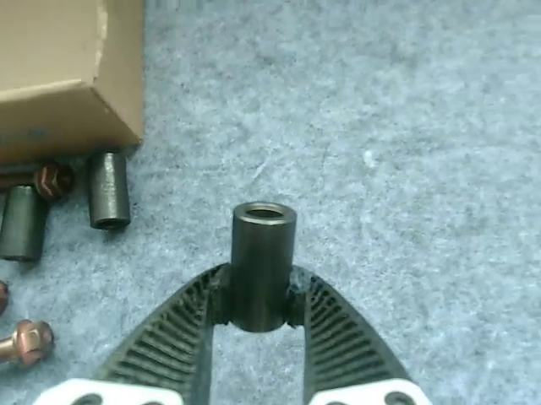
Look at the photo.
sensor-to-upright sleeve @ x=264, y=245 distance: 10.3 centimeters
the point at x=289, y=290/the point at x=175, y=130 farther from lens: the point at x=175, y=130
nearer the camera, the point at x=92, y=147 or the point at x=22, y=338: the point at x=22, y=338
camera depth of the point at x=19, y=169: 20.0 centimeters
the point at x=228, y=178 camera distance: 19.5 centimeters
the upright sleeve @ x=264, y=245–the point at x=22, y=338 distance: 13.4 centimeters
sensor-to-point at x=389, y=145 distance: 19.2 centimeters
